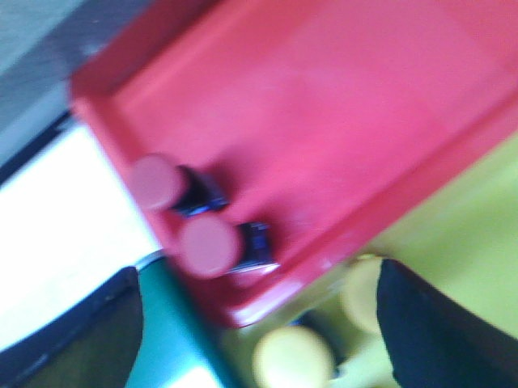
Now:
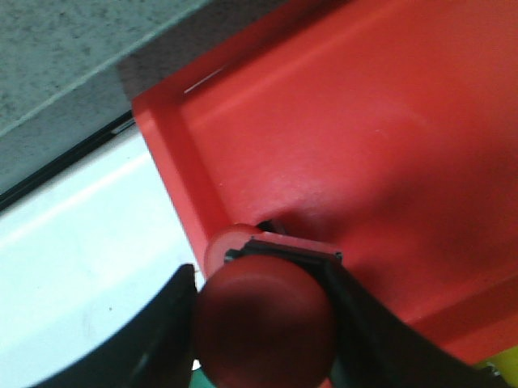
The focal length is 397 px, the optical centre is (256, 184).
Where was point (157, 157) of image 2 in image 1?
[90, 132]
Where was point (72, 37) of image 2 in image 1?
[4, 32]
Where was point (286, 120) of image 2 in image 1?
[200, 91]
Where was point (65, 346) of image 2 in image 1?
[25, 322]
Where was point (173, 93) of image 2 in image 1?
[102, 81]
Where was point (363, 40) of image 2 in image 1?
[253, 17]
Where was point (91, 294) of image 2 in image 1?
[47, 270]
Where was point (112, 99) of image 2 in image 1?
[44, 83]
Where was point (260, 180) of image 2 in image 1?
[183, 143]
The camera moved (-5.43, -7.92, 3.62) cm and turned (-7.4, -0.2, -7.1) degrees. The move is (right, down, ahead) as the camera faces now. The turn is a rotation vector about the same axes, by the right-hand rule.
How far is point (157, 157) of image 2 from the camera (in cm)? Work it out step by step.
In image 1: (90, 132)
Lens distortion: small
Without the rotation = (90, 132) rotated by (7.4, 0.2, 7.1) degrees = (98, 58)
Shift in y = 58 - 157 = -99 px
Pixels from centre = 58 - 184 = -126 px
Depth = (focal length * move down - pixels from centre * move ahead) / shift = (397 * (-7.92) - (-126) * 3.62) / (-99) = (-3144.24 - (-456.12)) / (-99) = -2688.12 / (-99) = 27.2 cm
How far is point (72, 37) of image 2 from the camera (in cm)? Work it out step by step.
In image 1: (4, 32)
Lens distortion: small
Without the rotation = (4, 32) rotated by (7.4, 0.2, 7.1) degrees = (15, -63)
Shift in y = -63 - 37 = -100 px
Pixels from centre = -63 - 184 = -247 px
Depth = (focal length * move down - pixels from centre * move ahead) / shift = (397 * (-7.92) - (-247) * 3.62) / (-100) = (-3144.24 - (-894.14)) / (-100) = -2250.1 / (-100) = 22.5 cm
